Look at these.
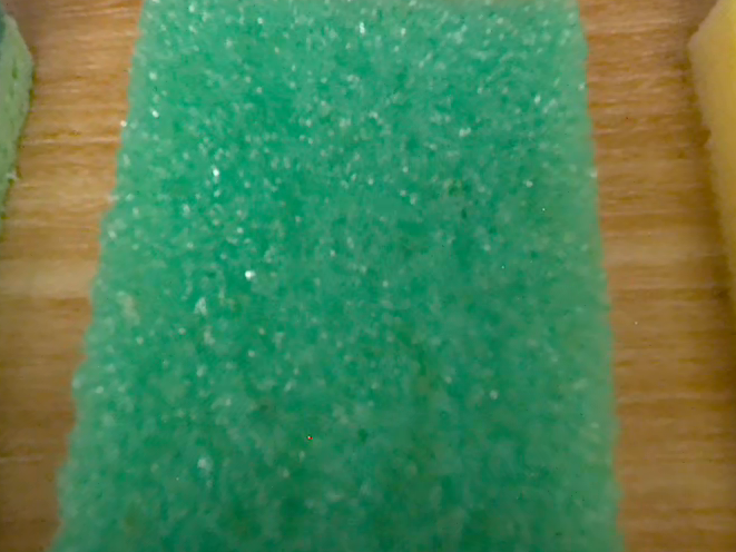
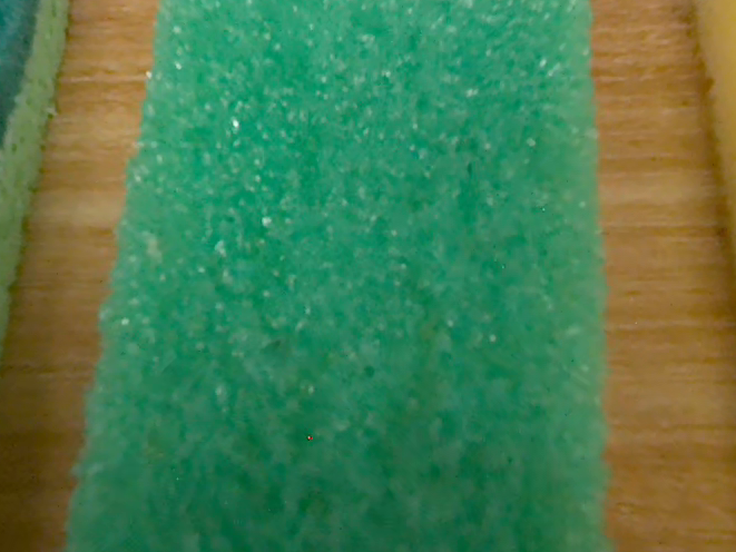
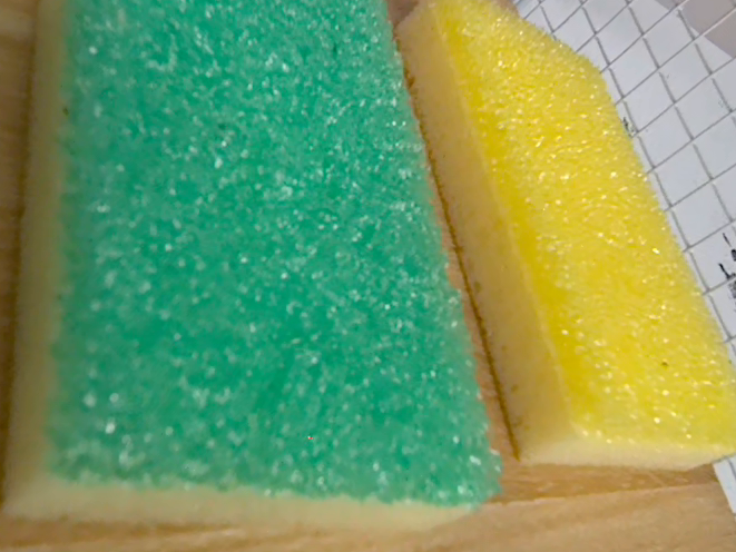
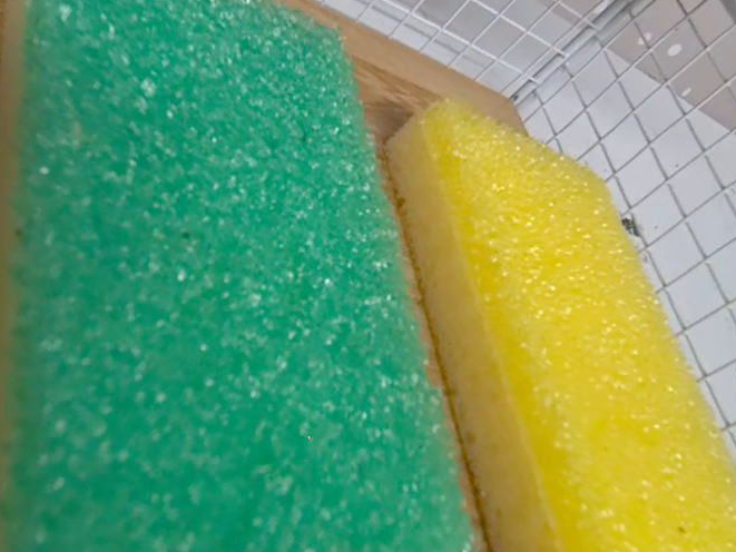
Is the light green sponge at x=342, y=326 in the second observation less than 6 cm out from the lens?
Nope.
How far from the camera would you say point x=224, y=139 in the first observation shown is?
10.4 cm.
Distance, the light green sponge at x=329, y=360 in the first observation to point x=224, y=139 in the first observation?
3.3 cm.
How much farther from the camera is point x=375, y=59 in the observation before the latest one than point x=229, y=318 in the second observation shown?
5.0 cm.
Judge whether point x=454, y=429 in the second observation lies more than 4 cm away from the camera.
Yep.
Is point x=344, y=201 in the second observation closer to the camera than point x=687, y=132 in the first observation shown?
Yep.
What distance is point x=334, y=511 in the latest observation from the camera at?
9.9 cm.
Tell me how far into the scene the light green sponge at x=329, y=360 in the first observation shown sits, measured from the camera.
9.4 cm.
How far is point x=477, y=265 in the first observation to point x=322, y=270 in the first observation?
2.0 cm.
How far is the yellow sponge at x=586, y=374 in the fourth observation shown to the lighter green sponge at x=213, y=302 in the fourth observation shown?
8.8 cm.
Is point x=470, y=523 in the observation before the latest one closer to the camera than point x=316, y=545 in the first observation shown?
Nope.
